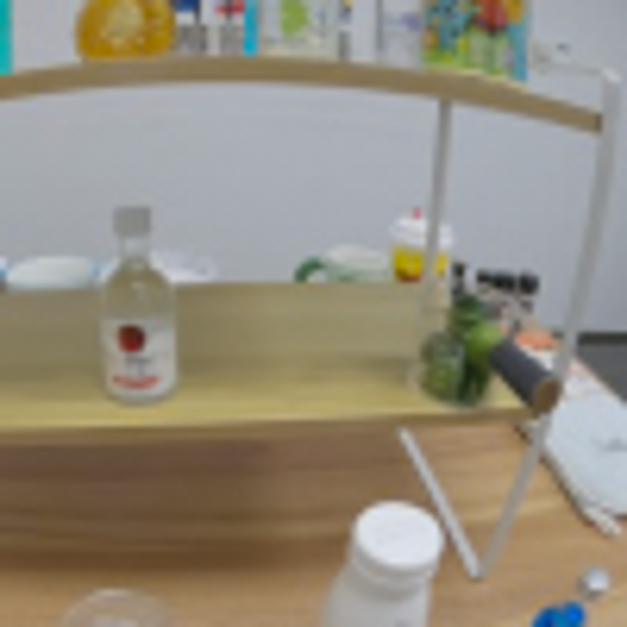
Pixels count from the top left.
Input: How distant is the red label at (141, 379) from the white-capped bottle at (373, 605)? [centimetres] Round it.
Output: about 16 cm
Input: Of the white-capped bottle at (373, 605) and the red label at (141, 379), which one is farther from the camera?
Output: the red label
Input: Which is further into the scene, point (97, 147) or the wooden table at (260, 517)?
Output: point (97, 147)
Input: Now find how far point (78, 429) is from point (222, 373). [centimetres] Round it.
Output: about 9 cm
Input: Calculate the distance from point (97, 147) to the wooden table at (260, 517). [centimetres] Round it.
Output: about 182 cm
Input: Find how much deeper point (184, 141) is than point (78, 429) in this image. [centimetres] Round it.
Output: about 169 cm
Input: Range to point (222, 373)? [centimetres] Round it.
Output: about 31 cm
